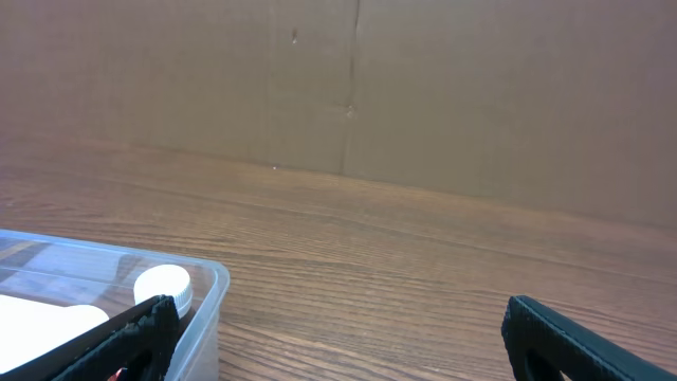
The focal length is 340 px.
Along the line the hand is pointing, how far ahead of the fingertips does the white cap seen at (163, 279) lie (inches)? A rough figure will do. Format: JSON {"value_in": 3}
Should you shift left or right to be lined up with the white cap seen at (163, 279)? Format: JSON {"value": "left"}
